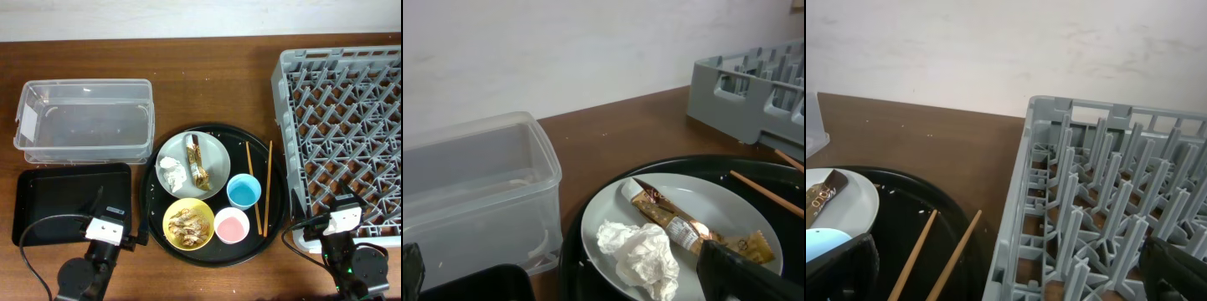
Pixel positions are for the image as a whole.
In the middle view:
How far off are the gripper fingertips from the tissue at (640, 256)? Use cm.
17.4

